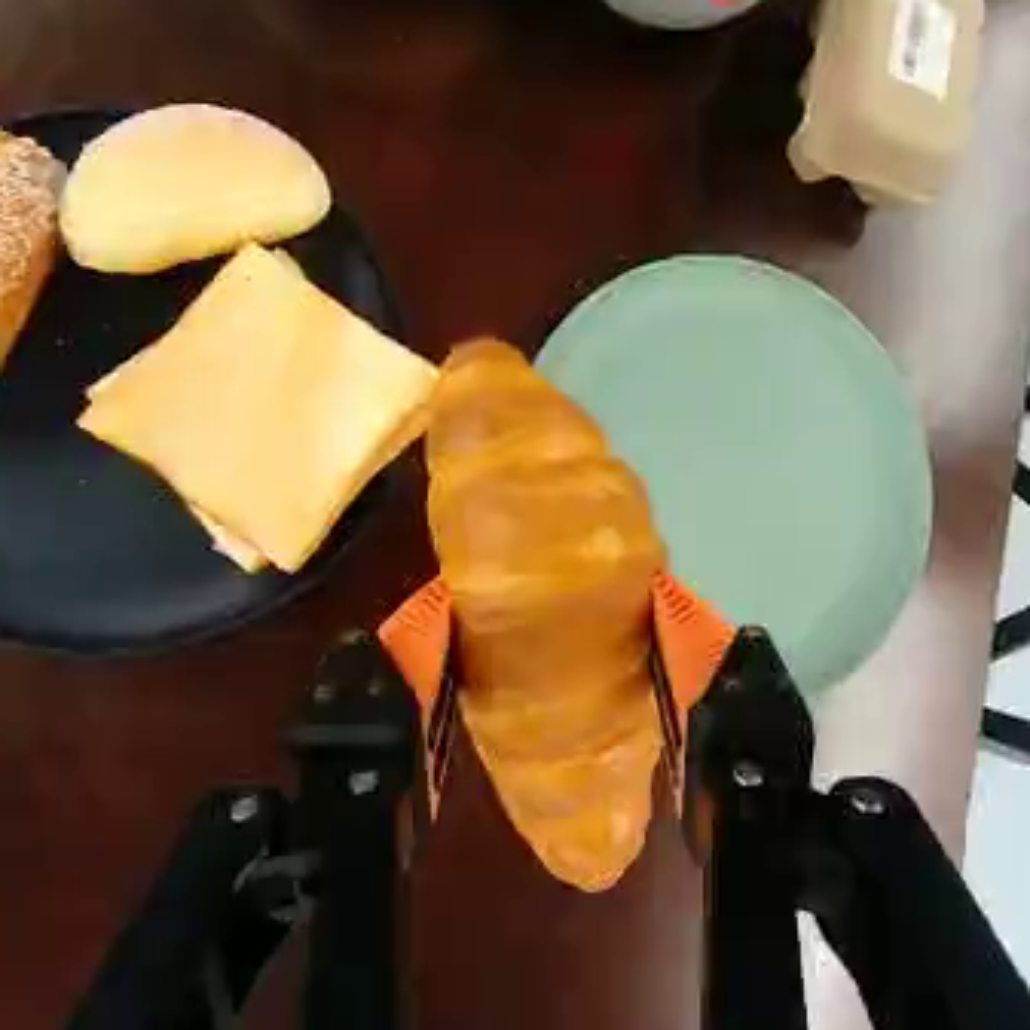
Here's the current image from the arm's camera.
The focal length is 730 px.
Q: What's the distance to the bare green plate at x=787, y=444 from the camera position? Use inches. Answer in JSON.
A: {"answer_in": 16.6}
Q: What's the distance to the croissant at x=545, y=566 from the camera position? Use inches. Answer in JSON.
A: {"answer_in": 6.4}
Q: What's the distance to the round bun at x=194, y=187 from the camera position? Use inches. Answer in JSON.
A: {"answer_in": 12.4}
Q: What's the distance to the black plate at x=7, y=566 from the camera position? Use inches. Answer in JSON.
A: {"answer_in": 12.5}
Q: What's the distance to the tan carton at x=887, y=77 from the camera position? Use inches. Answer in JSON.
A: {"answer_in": 16.0}
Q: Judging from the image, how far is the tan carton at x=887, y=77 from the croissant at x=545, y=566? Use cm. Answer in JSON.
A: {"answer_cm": 38.8}
